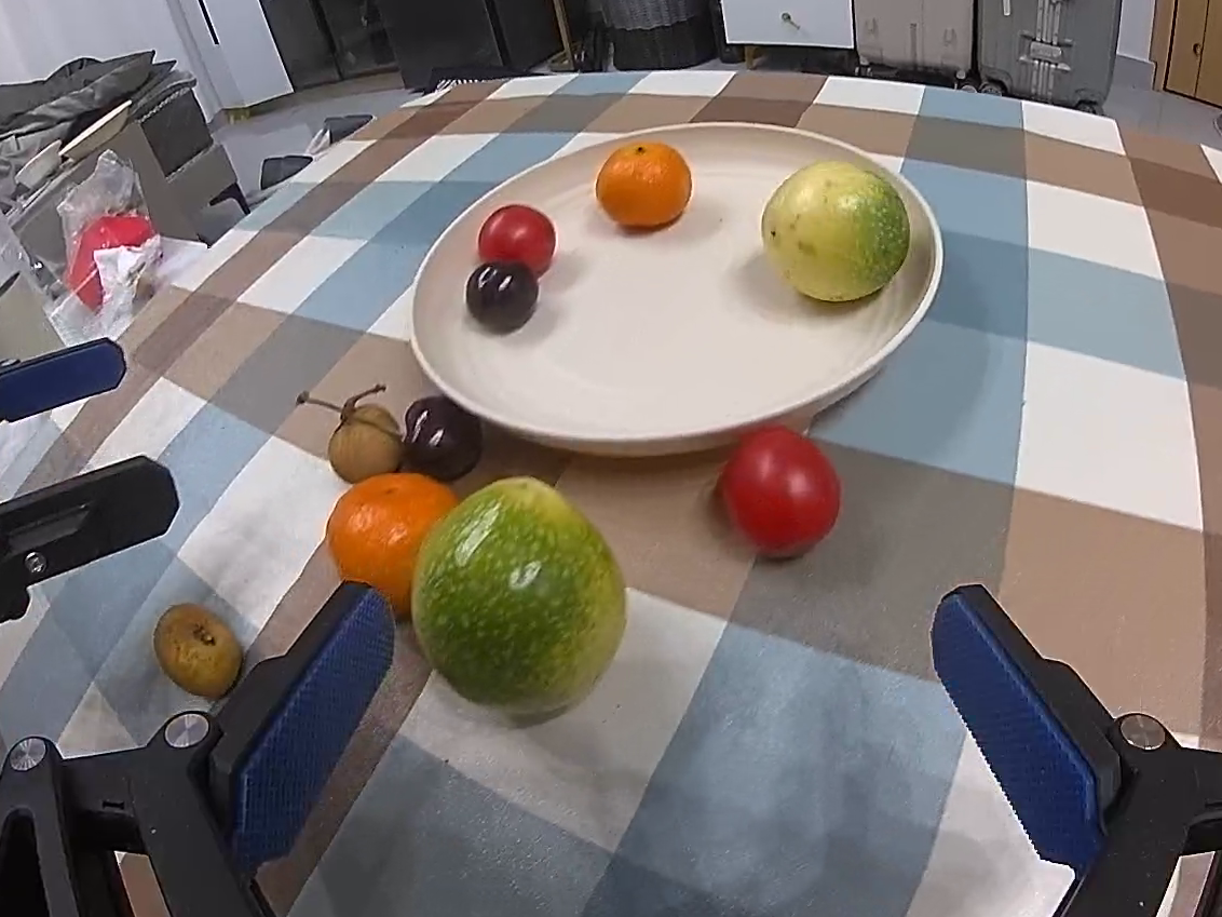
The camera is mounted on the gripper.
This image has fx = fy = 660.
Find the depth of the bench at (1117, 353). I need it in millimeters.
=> Its depth is about 215 millimeters.
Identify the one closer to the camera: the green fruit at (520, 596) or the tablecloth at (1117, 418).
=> The green fruit is in front.
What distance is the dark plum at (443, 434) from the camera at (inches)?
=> 8.4 inches, roughly.
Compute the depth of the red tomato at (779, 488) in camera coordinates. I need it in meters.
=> I'd estimate 0.170 meters.
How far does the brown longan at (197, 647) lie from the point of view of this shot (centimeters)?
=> Roughly 15.8 centimeters.
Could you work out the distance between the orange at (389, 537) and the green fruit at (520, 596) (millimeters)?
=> About 56 millimeters.
